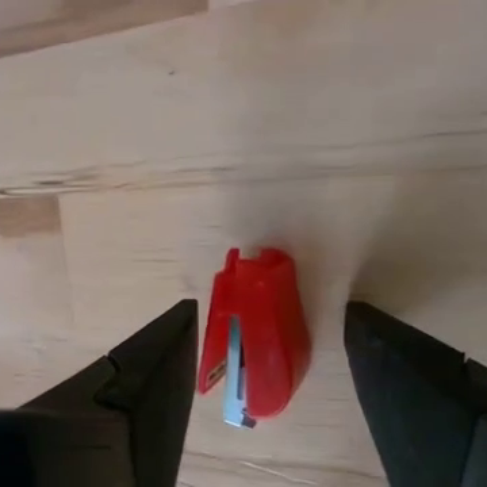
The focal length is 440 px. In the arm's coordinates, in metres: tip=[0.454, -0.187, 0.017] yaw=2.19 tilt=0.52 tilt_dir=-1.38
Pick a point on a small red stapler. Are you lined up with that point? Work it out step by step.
Small red stapler: at (256, 344)
Spot straight below the gripper: (285, 323)
Gap right in the image ~ -0.003 m
Gap up in the image ~ -0.002 m
Image right, in the arm's axes = (cos(yaw), sin(yaw)) = (cos(2.19), sin(2.19)) = (-0.580, 0.814)
Image up, in the arm's axes = (-sin(yaw), cos(yaw)) = (-0.814, -0.580)
Move = gap right * image right + gap up * image up = -0.003 * (-0.580, 0.814) + (-0.002) * (-0.814, -0.580) = (0.003, -0.001) m
Goal = tip + move = (0.454, -0.187) + (0.003, -0.001) = (0.457, -0.188) m
Distance to move = sqrt(0.003**2 + (-0.001)**2) = 0.003 m
Lined up (within 0.02 m)? 0.003 < 0.02, so yes
